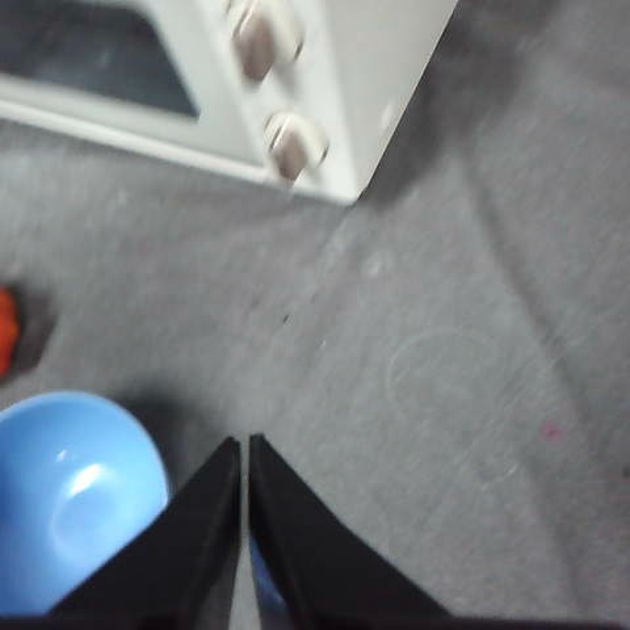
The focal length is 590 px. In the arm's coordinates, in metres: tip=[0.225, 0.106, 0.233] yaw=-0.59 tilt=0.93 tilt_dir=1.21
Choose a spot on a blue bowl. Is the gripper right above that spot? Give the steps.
Blue bowl: at (57, 482)
Spot straight below the gripper: (361, 572)
Gap right in the image ≈ -0.173 m
Gap up in the image ≈ 0.052 m
Image right, in the arm's axes = (cos(yaw), sin(yaw)) = (cos(-0.59), sin(-0.59)) = (0.831, -0.556)
Image up, in the arm's axes = (-sin(yaw), cos(yaw)) = (0.556, 0.831)
Move = gap right · image right + gap up · image up = -0.173 · (0.831, -0.556) + 0.052 · (0.556, 0.831) = (-0.115, 0.139) m
Target = tip + move = (0.225, 0.106) + (-0.115, 0.139) = (0.110, 0.245) m
Length of the move = √((-0.115)² + 0.139²) = 0.180 m
Lined up (within 0.02 m)? 0.180 ≥ 0.02, so no
